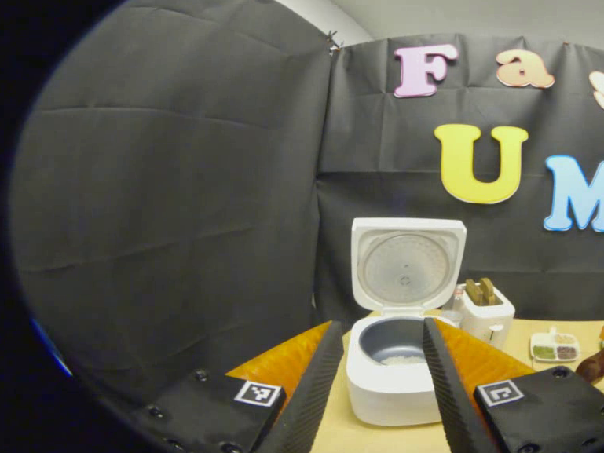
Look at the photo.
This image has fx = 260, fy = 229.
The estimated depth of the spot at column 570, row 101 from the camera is thirty-nine centimetres.
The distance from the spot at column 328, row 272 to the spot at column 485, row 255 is sixty-nine centimetres.
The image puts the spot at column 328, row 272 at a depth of one hundred fifteen centimetres.
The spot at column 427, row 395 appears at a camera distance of twenty-six centimetres.
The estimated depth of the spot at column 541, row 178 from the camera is fifty-five centimetres.
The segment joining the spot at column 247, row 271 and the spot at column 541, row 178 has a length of one hundred twelve centimetres.
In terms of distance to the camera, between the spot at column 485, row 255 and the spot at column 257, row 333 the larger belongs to the spot at column 257, row 333.
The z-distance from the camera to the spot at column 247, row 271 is eighty-seven centimetres.
